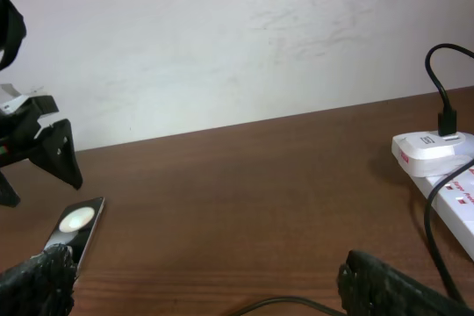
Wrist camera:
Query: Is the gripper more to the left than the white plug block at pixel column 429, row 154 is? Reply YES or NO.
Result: YES
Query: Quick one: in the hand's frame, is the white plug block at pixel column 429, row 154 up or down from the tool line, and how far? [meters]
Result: down by 0.052 meters
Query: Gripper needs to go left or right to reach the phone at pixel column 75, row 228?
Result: left
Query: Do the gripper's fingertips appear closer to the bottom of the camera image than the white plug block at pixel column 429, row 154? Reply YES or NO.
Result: YES
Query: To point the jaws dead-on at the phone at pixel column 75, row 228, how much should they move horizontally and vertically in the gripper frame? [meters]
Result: left by 0.203 meters, down by 0.201 meters
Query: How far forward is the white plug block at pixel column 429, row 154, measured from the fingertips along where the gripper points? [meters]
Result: approx. 0.206 meters
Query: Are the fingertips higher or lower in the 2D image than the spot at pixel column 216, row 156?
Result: lower
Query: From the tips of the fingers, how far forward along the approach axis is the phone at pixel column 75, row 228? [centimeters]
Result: approx. 26.7 centimeters
